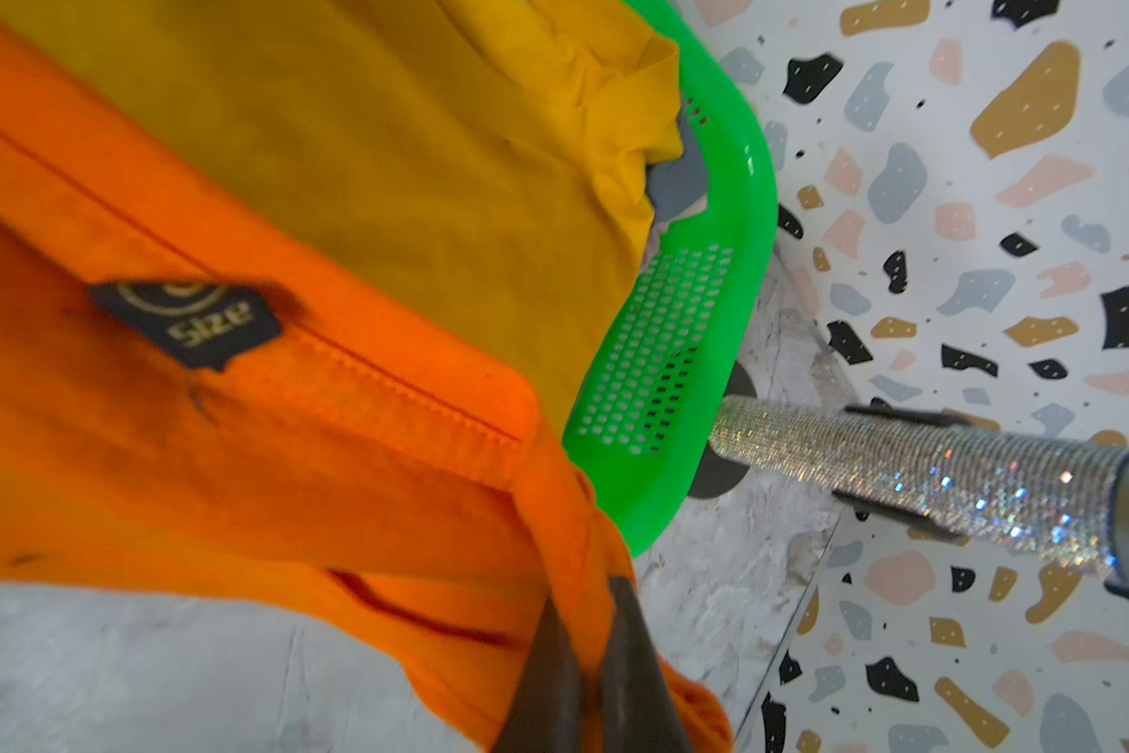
Input: What's the minimum gripper opening that fits around the dark size label?
Output: 0.5 inches.
Input: How far are the basket seen at column 655, row 361 and the dark size label seen at column 189, row 321 from each other?
Output: 9.2 inches.
Input: How far is the basket from me, looking through this camera?
Output: 11.0 inches.
Input: Checking: how far is the glittery microphone from my camera right now?
Output: 7.3 inches.
Input: What distance is the dark size label from the camera at?
Output: 2.8 inches.
